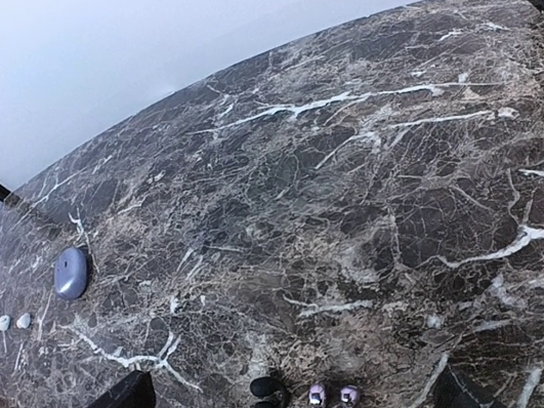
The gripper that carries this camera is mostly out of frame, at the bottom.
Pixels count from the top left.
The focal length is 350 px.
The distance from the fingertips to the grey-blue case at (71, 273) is 32.8 cm.
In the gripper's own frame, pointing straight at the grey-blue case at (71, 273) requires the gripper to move down.
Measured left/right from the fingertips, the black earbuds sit 1.6 cm left.
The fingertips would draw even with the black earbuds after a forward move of 6.5 cm.
